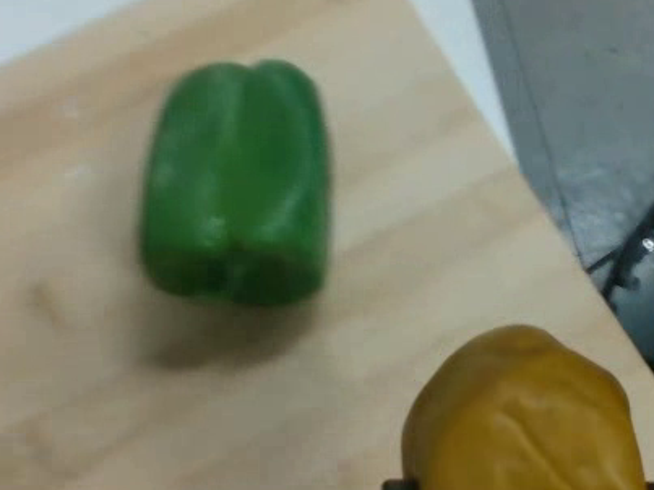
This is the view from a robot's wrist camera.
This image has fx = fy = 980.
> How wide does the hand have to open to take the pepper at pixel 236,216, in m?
0.062 meters
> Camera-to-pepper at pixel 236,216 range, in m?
0.330 meters
